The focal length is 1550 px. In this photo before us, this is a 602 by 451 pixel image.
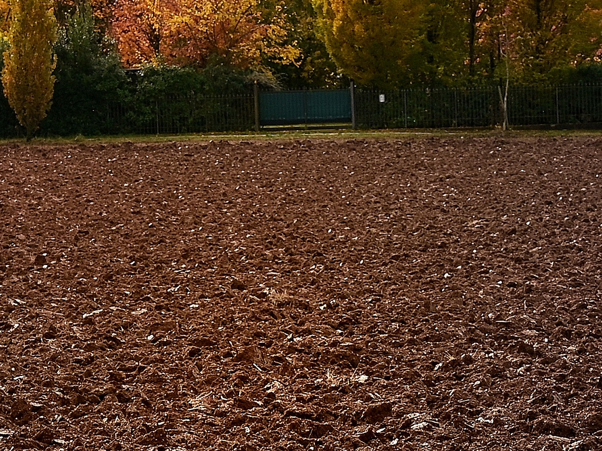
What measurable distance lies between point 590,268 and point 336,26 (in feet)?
116

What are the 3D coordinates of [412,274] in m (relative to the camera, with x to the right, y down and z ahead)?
(1.18, 0.53, 16.62)

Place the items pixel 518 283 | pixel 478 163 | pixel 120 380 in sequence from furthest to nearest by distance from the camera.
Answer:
pixel 478 163 > pixel 518 283 > pixel 120 380

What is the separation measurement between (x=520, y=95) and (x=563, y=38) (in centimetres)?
269

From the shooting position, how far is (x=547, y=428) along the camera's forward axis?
30.9 ft

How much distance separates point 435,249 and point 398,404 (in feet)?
28.1

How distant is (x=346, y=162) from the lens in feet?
117

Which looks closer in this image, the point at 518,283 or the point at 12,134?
the point at 518,283

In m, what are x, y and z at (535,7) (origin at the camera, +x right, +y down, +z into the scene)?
(7.87, -7.41, 51.96)

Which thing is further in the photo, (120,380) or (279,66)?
(279,66)

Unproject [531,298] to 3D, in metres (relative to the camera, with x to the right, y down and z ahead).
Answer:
(2.16, 0.70, 14.55)

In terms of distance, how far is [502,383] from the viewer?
10810 millimetres

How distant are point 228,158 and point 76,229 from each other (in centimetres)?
1622

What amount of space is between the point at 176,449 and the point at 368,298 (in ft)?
18.8

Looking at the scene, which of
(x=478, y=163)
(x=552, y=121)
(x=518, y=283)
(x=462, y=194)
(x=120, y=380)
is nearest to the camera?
(x=120, y=380)

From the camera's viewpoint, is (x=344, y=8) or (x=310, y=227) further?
(x=344, y=8)

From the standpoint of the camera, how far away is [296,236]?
20.8m

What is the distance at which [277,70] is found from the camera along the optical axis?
55.9 meters

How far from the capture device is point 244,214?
24124 mm

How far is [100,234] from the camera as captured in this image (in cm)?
2193

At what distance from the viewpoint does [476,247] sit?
61.6 feet

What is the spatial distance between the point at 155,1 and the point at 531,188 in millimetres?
29011

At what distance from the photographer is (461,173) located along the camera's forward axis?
3154 cm
